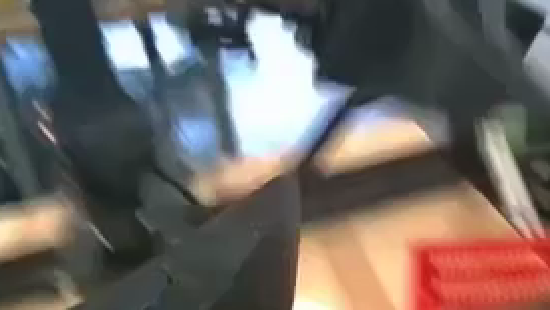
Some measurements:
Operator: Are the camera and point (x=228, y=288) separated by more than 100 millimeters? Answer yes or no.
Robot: No
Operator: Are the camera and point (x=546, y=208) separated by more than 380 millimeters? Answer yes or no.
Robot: Yes
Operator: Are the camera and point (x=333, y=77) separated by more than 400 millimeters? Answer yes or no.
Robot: No
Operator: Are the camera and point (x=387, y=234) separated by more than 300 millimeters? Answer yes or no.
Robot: Yes
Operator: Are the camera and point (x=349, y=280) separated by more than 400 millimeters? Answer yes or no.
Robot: Yes
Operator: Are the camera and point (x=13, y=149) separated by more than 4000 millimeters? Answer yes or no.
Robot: No
